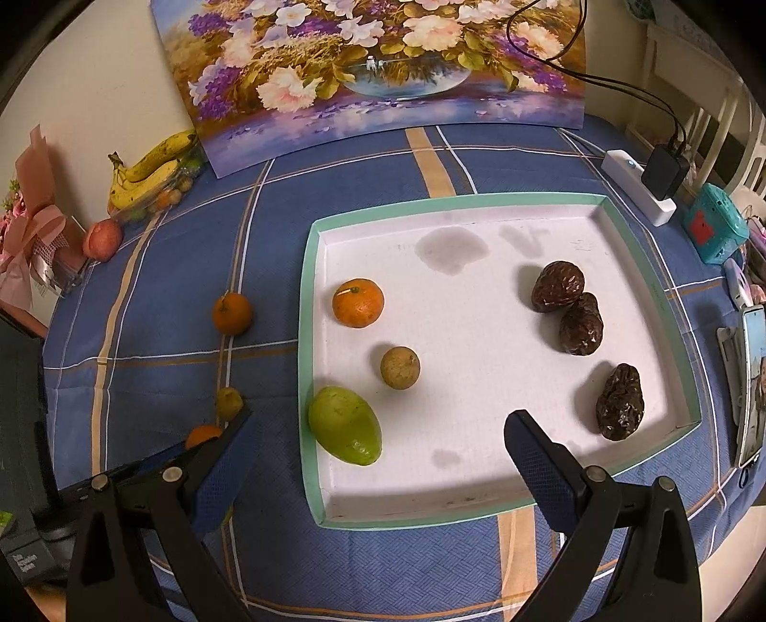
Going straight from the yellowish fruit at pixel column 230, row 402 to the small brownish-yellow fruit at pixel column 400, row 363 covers 0.13 m.
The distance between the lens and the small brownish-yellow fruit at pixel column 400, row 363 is 0.18 m.
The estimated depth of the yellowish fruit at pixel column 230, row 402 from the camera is 0.19 m.
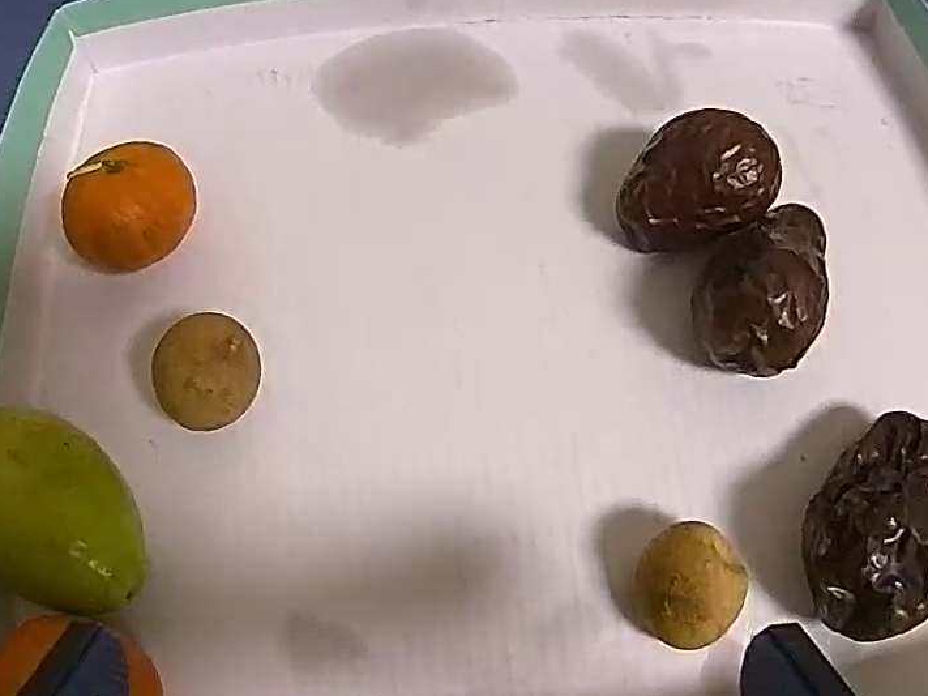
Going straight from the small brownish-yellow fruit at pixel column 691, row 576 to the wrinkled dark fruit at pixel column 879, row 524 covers 0.04 m.
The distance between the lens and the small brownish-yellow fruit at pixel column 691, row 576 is 0.15 m.
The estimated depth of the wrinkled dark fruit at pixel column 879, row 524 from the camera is 0.14 m.
